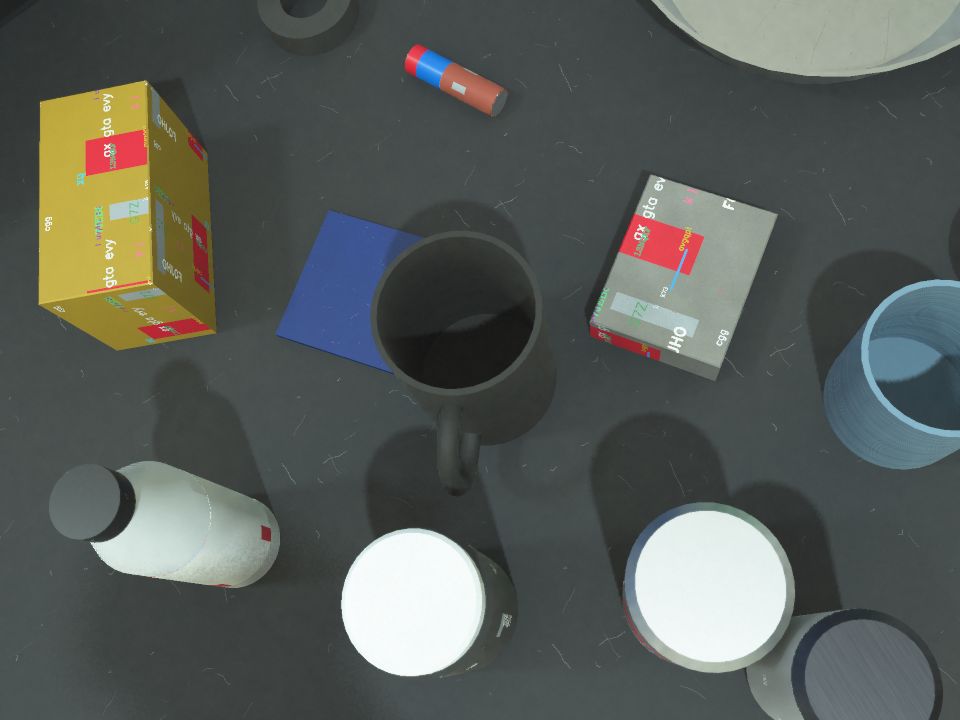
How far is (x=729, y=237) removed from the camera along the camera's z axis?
512 millimetres

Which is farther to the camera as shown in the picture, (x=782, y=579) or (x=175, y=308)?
(x=175, y=308)

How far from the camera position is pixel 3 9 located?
63.5cm

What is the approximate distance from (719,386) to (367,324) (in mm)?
202

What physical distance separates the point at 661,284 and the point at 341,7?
274mm

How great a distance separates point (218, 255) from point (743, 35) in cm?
34.5

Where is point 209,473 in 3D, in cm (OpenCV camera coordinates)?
(-15.5, 6.5, 54.3)

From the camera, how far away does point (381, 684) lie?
0.498 meters

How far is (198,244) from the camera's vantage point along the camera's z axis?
0.561 m

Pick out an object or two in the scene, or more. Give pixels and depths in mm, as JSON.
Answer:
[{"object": "box", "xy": [682, 276], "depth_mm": 509}, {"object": "bottle", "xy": [166, 523], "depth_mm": 406}]

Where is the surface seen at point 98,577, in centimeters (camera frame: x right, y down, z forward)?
(-21.5, 12.2, 53.5)

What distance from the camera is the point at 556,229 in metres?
0.557

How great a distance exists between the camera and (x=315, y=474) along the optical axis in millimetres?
535

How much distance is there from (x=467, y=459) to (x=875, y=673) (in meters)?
0.219

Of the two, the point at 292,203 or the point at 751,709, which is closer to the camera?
the point at 751,709

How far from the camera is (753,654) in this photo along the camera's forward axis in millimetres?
365

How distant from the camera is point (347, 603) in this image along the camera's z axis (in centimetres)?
38.1

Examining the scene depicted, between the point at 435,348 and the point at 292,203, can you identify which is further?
the point at 292,203
